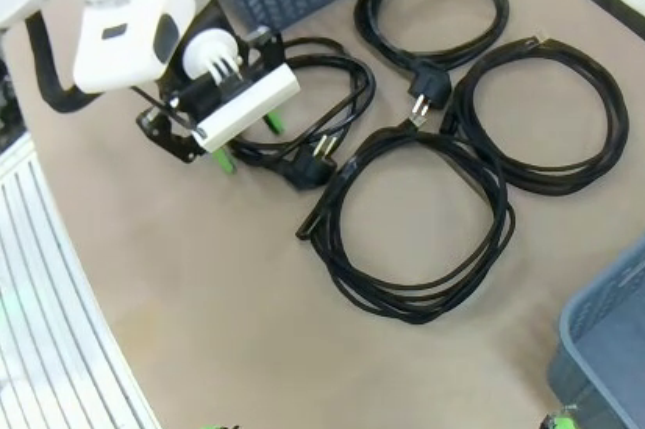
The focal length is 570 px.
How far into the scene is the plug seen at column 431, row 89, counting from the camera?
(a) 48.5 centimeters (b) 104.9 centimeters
a
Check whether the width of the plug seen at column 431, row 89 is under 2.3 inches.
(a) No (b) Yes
b
